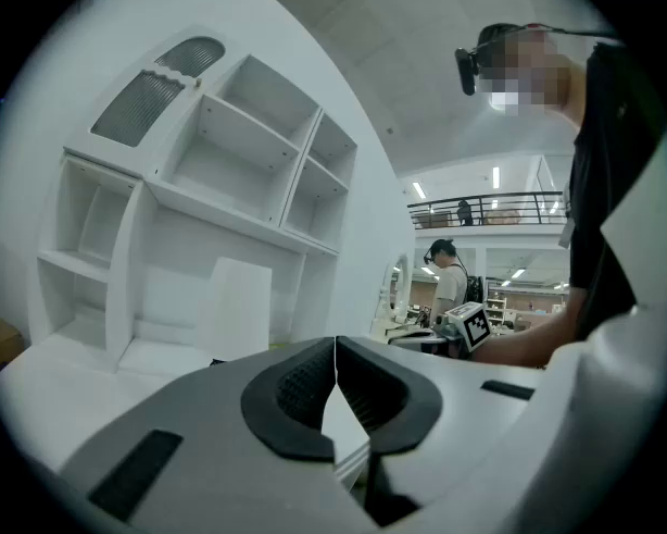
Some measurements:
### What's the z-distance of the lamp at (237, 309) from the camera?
It's 27.1 cm away.

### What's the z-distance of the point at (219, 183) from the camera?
It's 54.0 cm away.

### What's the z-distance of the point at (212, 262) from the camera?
It's 57.8 cm away.

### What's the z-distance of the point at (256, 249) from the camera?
It's 71.0 cm away.

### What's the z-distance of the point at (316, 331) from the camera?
It's 69.6 cm away.

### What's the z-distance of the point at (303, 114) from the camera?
It's 57.9 cm away.

